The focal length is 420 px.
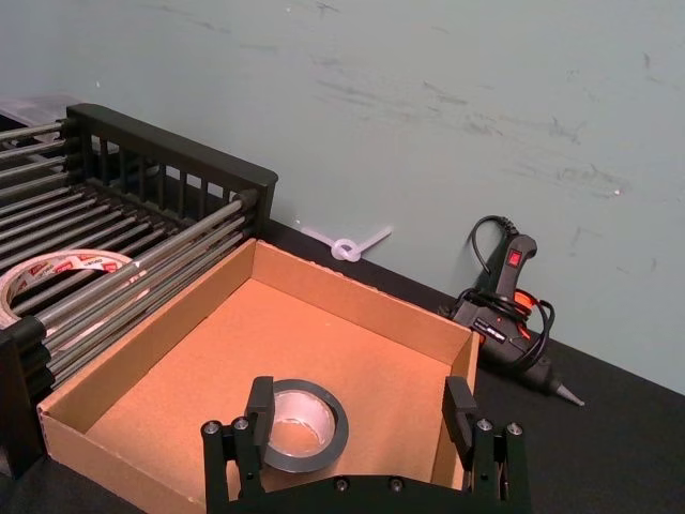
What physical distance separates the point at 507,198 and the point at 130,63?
42.6 cm

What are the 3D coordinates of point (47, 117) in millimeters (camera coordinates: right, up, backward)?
(-318, 156, -447)

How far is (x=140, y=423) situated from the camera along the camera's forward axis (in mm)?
239

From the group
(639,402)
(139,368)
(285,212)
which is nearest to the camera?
(139,368)

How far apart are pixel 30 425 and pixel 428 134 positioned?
1.094 ft

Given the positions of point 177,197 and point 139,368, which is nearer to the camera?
point 139,368

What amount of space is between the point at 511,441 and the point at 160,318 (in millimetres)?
209

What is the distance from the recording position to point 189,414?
25.0 cm

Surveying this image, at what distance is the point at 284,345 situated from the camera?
0.316m

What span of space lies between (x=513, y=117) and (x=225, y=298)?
0.887 feet

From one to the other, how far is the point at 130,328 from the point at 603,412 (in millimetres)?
354

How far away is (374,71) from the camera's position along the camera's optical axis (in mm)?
359

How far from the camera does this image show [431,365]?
1.096 ft

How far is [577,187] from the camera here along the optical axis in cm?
33.5

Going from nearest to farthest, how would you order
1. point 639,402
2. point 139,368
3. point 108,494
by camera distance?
point 108,494 < point 139,368 < point 639,402

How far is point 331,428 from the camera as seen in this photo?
24.3 cm

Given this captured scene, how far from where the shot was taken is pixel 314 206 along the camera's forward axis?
0.443 metres

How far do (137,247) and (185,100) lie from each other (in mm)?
190

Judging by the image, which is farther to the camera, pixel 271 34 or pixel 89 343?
pixel 271 34

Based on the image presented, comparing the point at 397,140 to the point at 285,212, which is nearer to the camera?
the point at 397,140

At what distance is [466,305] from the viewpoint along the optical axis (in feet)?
1.109

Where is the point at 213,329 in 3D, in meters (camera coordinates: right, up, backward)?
(-0.097, -0.049, -0.312)

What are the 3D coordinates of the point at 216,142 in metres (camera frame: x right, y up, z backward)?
(-0.141, 0.132, -0.460)
